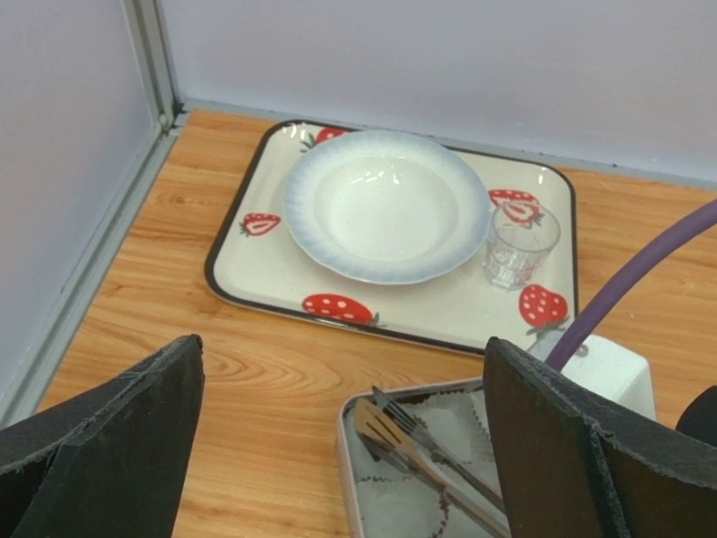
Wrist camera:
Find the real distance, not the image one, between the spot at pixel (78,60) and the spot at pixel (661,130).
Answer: Roughly 62.8 cm.
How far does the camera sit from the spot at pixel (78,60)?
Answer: I'd say 56.7 cm.
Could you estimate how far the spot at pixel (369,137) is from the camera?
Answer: It's roughly 65.3 cm from the lens.
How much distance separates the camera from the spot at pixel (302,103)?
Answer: It's about 73.5 cm away.
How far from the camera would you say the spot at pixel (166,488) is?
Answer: Estimated at 11.7 cm.
